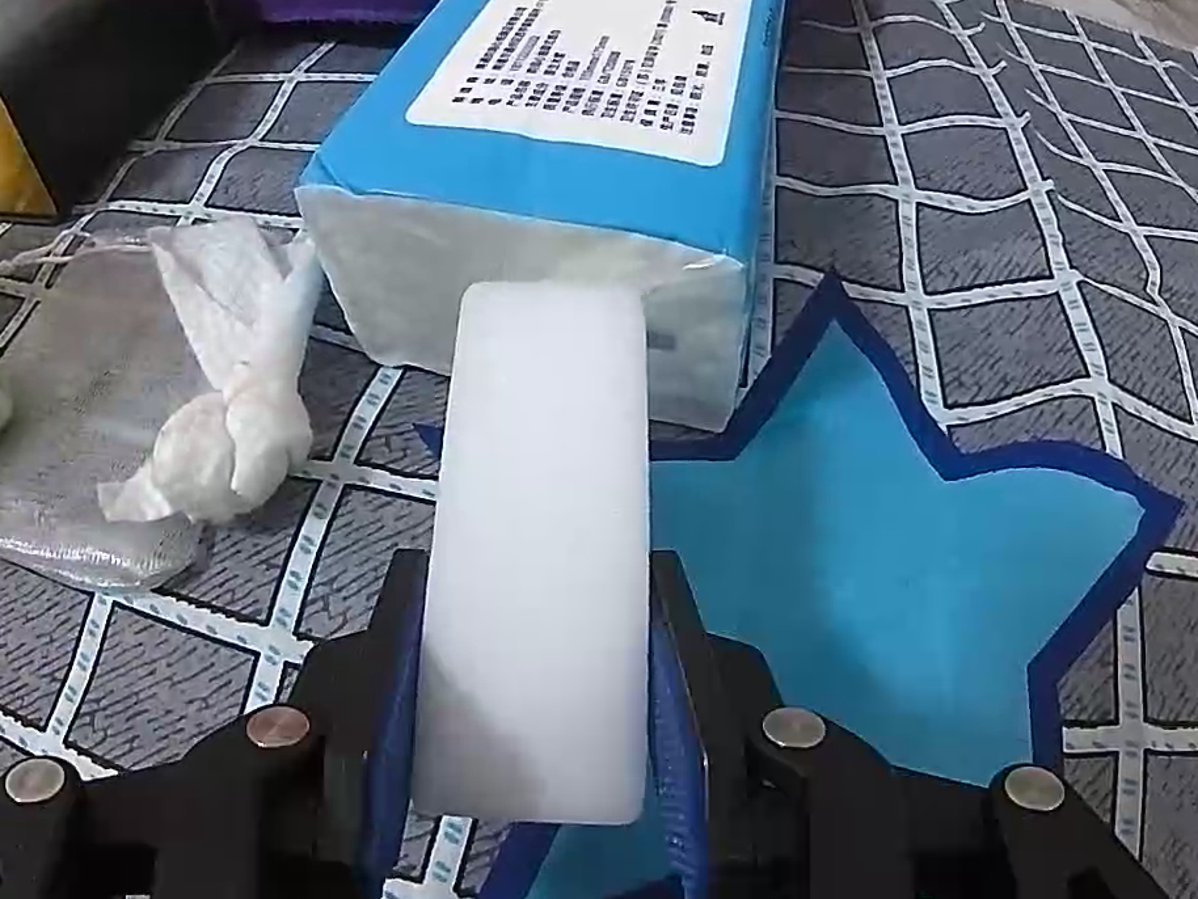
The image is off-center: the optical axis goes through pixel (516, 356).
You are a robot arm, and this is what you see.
Input: Identify the blue tissue pack and give its position relative to the camera as x, y, z in centimeters, using the axes x right, y down, z forward.
Output: [0.7, -4.9, 15.3]
